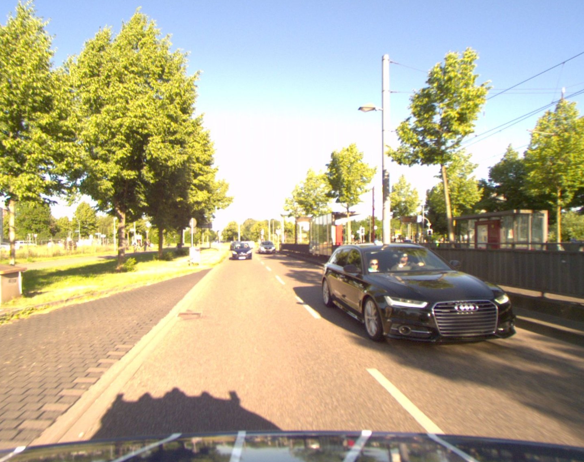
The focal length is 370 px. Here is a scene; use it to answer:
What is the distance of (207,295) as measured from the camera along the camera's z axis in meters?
11.3

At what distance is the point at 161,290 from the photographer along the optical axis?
1191 centimetres

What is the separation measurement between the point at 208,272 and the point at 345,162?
929 cm

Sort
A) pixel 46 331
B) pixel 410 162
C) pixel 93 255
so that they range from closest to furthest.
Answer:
pixel 46 331 < pixel 410 162 < pixel 93 255

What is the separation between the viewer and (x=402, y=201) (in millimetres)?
40457

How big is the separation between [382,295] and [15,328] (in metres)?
6.74

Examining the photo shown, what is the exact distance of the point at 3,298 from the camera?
7.02 meters

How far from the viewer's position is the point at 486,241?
28.6 meters

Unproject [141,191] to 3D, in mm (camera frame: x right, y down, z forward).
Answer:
(-8491, -2224, 19623)

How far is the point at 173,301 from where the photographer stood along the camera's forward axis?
1002 centimetres

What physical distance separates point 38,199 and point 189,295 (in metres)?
5.27

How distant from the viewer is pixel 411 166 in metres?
11.5

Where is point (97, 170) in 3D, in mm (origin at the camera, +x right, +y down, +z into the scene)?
(-8787, -2701, 15527)

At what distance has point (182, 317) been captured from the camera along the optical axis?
8.23 m

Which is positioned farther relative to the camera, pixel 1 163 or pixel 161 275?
pixel 161 275

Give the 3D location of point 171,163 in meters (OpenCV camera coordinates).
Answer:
(-6.14, -3.37, 17.93)

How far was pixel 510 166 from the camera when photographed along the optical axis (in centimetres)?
4277

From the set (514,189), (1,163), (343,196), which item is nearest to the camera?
(1,163)

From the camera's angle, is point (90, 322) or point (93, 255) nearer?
point (90, 322)

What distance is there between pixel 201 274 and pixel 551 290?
14035 mm

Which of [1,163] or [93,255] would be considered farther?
[93,255]

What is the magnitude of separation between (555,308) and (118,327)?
7.81 meters

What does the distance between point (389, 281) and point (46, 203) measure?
10.4m
